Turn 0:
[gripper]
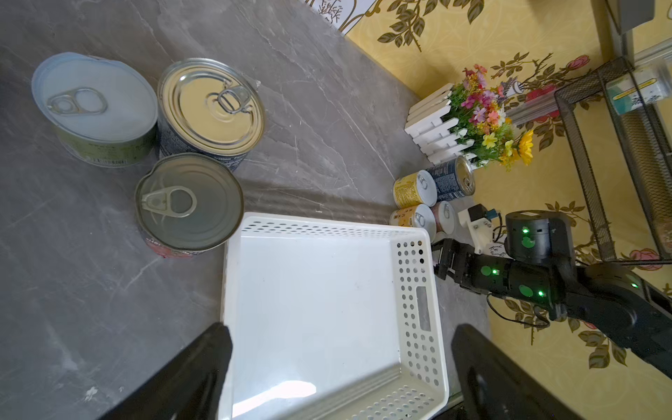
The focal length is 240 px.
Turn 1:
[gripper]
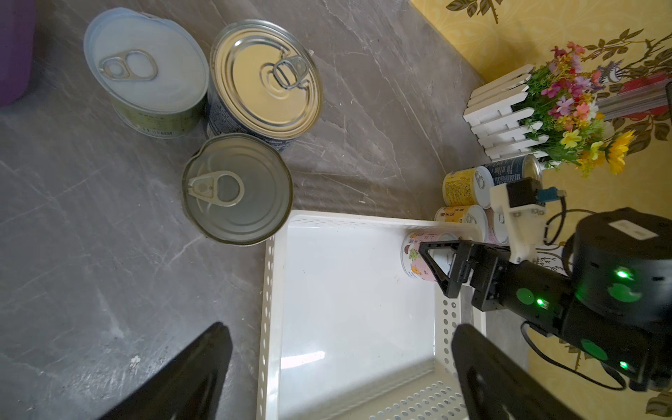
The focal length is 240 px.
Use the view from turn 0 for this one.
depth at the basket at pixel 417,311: 41.9 cm
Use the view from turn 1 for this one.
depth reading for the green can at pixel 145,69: 17.7 cm
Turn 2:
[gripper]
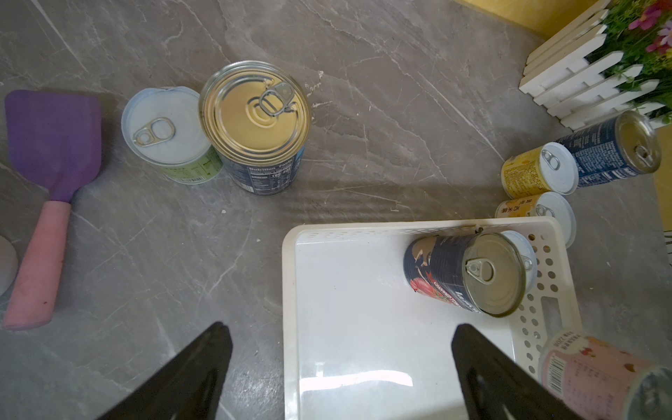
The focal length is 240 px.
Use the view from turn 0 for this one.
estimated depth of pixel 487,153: 55.8 cm
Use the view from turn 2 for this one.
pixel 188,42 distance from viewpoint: 29.5 cm
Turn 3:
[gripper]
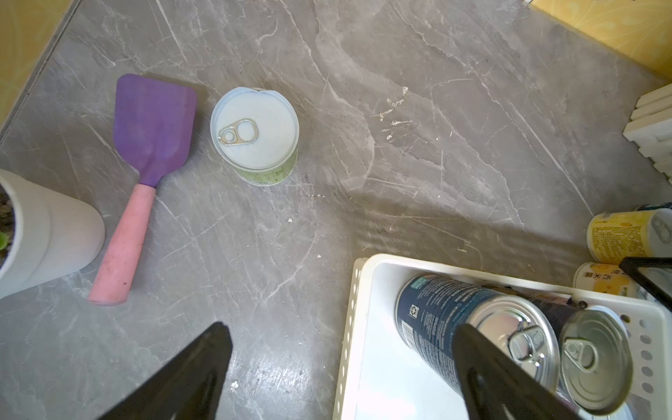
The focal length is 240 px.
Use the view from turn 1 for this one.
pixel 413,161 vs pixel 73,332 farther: pixel 413,161
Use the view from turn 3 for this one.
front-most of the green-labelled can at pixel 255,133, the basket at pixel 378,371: the green-labelled can
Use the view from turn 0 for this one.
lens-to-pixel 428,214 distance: 47.9 cm
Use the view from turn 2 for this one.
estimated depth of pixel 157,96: 21.7 cm
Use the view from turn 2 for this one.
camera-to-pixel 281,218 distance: 28.7 cm
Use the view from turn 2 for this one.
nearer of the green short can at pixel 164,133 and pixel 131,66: the green short can at pixel 164,133
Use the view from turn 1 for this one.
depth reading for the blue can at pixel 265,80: 18.0 cm
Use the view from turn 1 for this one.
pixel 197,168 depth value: 15.2 cm
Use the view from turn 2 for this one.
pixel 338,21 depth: 36.1 cm
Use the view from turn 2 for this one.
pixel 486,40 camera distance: 44.5 cm
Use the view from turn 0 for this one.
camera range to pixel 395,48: 59.3 cm
